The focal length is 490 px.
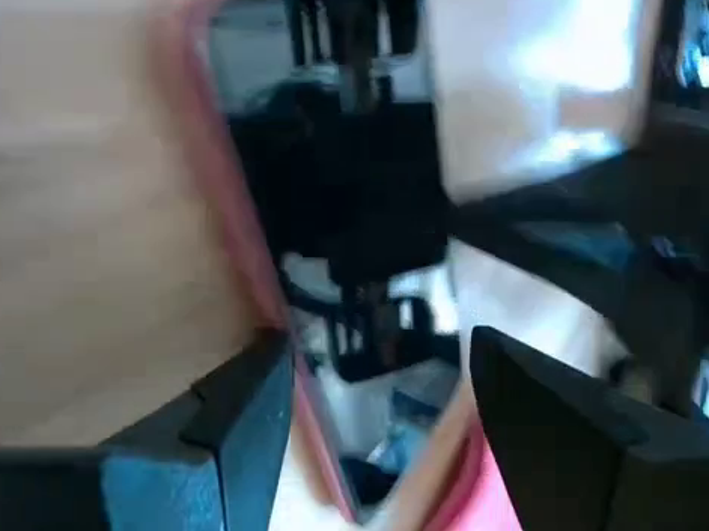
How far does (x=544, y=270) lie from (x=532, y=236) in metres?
0.012

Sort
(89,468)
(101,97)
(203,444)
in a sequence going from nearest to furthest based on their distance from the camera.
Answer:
(89,468), (203,444), (101,97)

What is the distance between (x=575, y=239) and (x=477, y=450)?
10.1 centimetres

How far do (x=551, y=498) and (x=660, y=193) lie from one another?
0.317ft

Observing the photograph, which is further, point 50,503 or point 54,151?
point 54,151

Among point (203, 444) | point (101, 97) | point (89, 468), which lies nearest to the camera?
point (89, 468)

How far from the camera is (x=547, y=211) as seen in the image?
0.466ft

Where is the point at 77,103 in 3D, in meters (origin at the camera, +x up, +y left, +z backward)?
(0.026, 0.044, -0.076)

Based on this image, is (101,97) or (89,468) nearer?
(89,468)

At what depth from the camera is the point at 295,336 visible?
0.387 ft

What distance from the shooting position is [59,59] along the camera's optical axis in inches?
2.86

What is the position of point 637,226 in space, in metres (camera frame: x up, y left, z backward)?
(0.011, -0.078, -0.136)

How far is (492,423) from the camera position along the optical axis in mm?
93

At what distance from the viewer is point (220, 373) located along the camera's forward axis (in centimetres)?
7.8

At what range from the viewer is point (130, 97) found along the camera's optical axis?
0.082 metres

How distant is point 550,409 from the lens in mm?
74

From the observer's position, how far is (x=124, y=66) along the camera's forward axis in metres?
0.080

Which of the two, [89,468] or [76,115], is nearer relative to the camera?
[89,468]

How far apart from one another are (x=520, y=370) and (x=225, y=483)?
0.050m

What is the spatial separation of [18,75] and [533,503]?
0.336ft

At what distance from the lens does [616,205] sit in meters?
0.137

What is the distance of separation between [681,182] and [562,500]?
100mm

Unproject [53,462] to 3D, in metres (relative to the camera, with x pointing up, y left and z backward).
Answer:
(-0.014, 0.021, -0.034)
